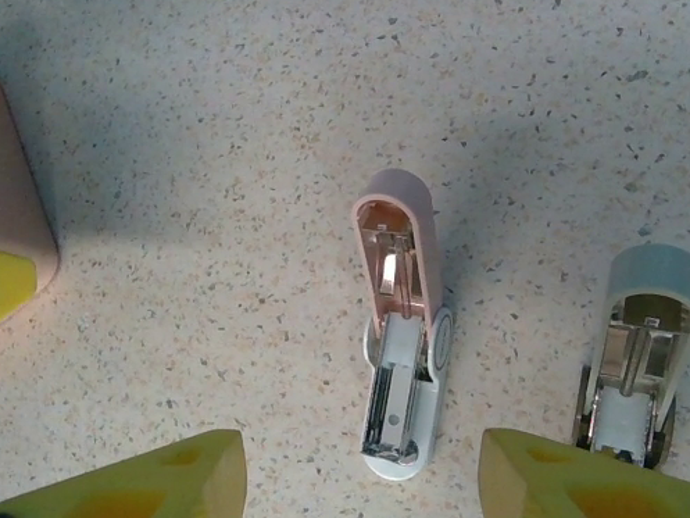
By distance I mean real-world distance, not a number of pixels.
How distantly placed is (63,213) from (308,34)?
17.2 cm

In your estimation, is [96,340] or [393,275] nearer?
[393,275]

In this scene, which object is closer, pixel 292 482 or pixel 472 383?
pixel 472 383

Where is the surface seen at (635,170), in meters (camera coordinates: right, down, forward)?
(0.107, -0.033, 0.197)

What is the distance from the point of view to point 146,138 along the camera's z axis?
0.30 meters

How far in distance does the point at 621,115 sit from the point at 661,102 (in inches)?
0.56

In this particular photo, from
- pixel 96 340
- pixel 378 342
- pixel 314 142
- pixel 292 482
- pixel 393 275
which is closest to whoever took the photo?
pixel 393 275

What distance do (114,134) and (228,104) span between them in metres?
0.08

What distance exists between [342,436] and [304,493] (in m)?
0.03

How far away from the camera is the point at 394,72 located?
0.24 m

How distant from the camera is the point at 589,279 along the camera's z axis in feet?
0.64

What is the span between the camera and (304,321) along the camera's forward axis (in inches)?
9.38

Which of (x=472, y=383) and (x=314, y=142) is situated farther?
(x=314, y=142)

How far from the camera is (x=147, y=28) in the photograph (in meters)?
0.31

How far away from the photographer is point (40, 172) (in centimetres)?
32.6

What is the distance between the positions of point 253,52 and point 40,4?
0.19 metres

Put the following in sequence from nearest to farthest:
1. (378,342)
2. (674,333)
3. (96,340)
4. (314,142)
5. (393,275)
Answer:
(674,333) < (393,275) < (378,342) < (314,142) < (96,340)

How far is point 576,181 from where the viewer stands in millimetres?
205

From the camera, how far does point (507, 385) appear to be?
0.658 feet

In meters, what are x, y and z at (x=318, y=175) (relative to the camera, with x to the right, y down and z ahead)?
(-0.012, -0.038, 0.250)

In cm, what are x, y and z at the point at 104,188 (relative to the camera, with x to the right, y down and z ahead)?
(-13.3, -3.9, 30.3)

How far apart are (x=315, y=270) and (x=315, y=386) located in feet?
0.17

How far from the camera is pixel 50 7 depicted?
355 mm
